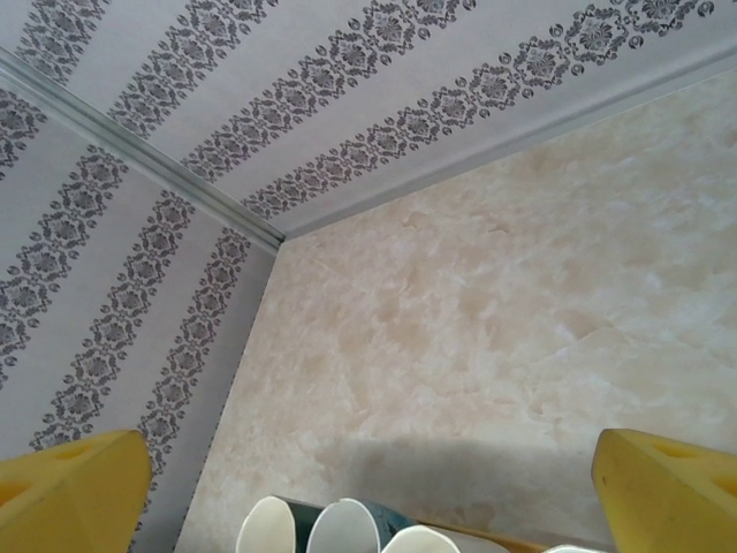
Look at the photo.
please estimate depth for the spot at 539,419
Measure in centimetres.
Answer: Looks like 39.8 centimetres.
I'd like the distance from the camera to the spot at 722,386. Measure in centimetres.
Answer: The depth is 31.9 centimetres.
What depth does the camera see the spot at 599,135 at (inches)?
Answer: It's about 19.6 inches away.
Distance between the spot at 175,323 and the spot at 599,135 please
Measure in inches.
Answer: Looks like 28.5 inches.
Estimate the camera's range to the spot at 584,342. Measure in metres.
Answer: It's about 0.402 metres away.
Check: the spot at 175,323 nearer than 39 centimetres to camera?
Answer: No.
